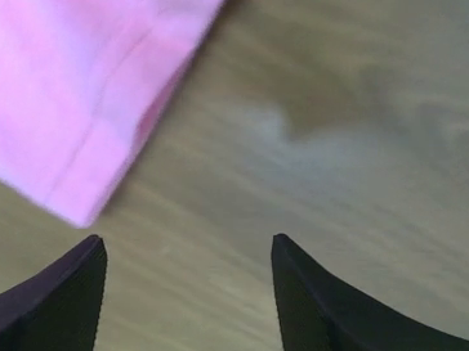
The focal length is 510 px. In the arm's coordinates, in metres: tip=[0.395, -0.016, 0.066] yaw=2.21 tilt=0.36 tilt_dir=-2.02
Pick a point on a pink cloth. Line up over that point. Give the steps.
Pink cloth: at (14, 13)
Where the gripper would land: (212, 168)
Offset right in the picture ~ -0.065 m
Offset up in the picture ~ 0.056 m
Picture right, in the arm's axes = (cos(yaw), sin(yaw)) = (cos(2.21), sin(2.21)) = (-0.597, 0.803)
Picture up, in the arm's axes = (-sin(yaw), cos(yaw)) = (-0.803, -0.597)
Move = offset right * picture right + offset up * picture up = -0.065 * (-0.597, 0.803) + 0.056 * (-0.803, -0.597) = (-0.006, -0.086) m
Target = tip + move = (0.395, -0.016) + (-0.006, -0.086) = (0.389, -0.102) m
Length of the move = sqrt((-0.006)**2 + (-0.086)**2) = 0.086 m
Lined up before moving (within 0.02 m)? 0.086 >= 0.02, so no
